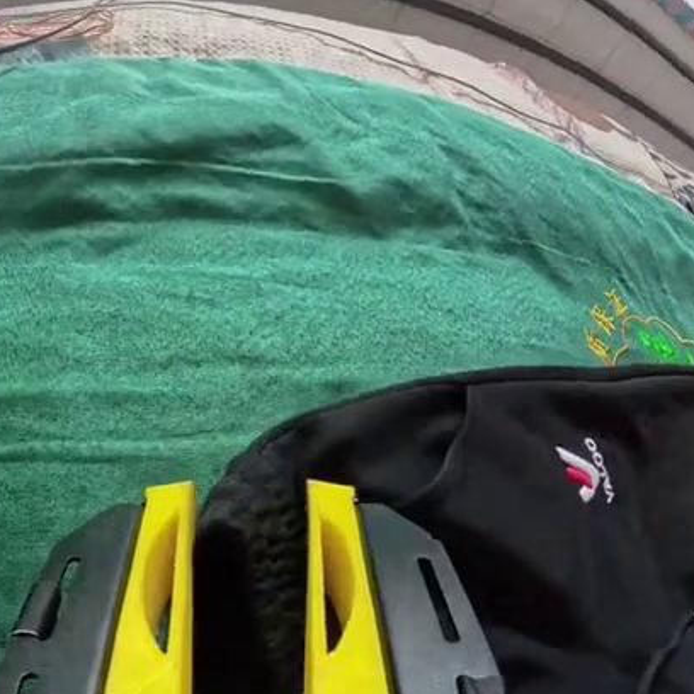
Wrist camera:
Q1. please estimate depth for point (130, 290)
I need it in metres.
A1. Approx. 0.259 m.

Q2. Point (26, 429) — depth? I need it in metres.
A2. Approx. 0.193 m.

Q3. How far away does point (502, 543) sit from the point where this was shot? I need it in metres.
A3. Approx. 0.231 m.

